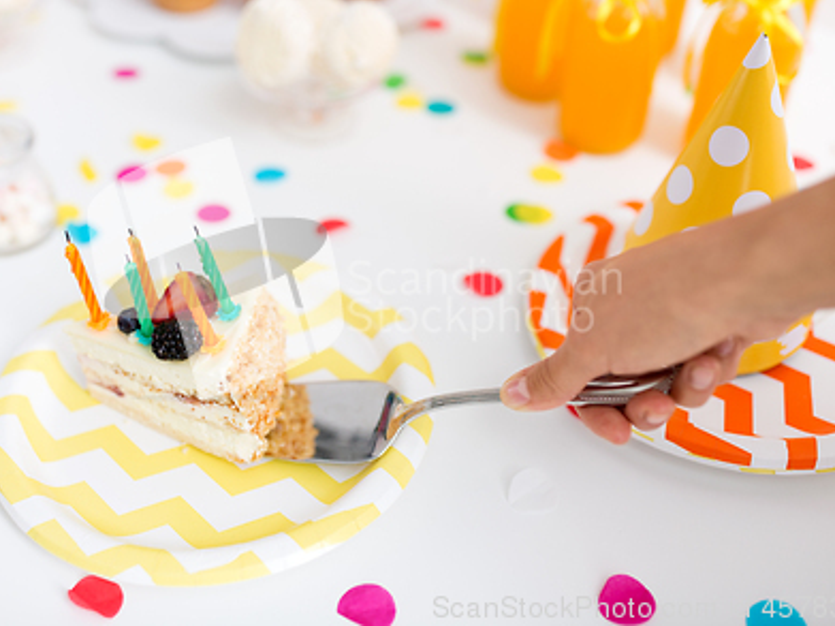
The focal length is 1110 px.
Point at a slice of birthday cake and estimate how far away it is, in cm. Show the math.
Position in the image: (201, 372)
Edges: (71, 325), (308, 415)
Span in the image = sqrt((308 - 71)^2 + (415 - 325)^2) = 254 px
True span ≈ 12.6 cm
Distance = focal length * true span / span in the image = 1110 * 12.6 / 254 = 55.1 cm
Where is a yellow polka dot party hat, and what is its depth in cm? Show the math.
Position in the image: (729, 176)
Edges: (742, 372), (759, 39)
Span in the image = sqrt((759 - 742)^2 + (372 - 39)^2) = 333 px
True span ≈ 15.9 cm
Distance = focal length * true span / span in the image = 1110 * 15.9 / 333 = 53.0 cm
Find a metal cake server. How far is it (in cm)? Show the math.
Position in the image: (387, 411)
Edges: (314, 424), (673, 377)
Span in the image = sqrt((673 - 314)^2 + (424 - 377)^2) = 362 px
True span ≈ 18.1 cm
Distance = focal length * true span / span in the image = 1110 * 18.1 / 362 = 55.5 cm
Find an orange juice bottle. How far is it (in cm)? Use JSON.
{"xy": [613, 43], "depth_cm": 70.0}
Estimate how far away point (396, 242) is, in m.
0.680
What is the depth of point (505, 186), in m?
0.726
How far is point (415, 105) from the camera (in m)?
0.809
